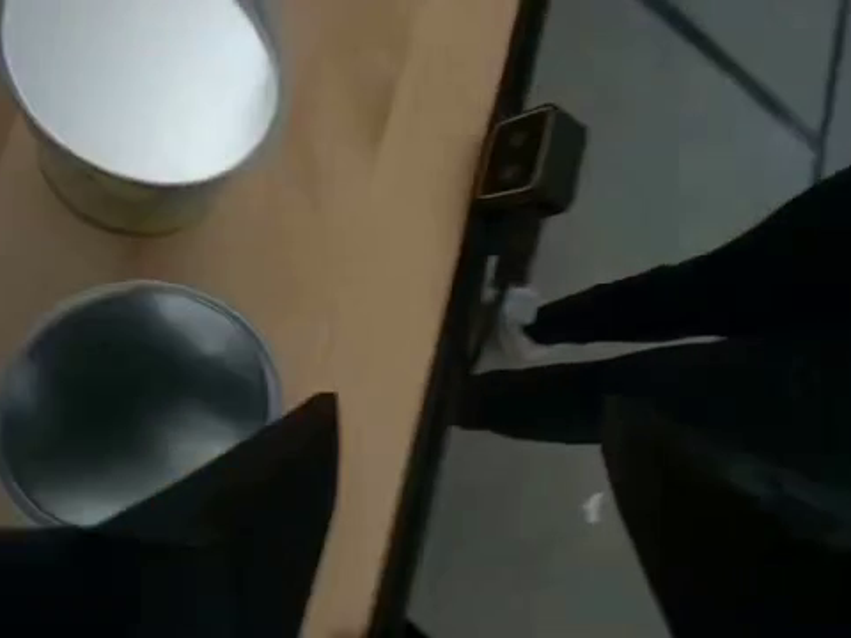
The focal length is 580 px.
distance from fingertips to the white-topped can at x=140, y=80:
119 mm
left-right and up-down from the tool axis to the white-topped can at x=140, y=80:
left: 82 mm; up: 64 mm
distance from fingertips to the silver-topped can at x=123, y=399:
88 mm
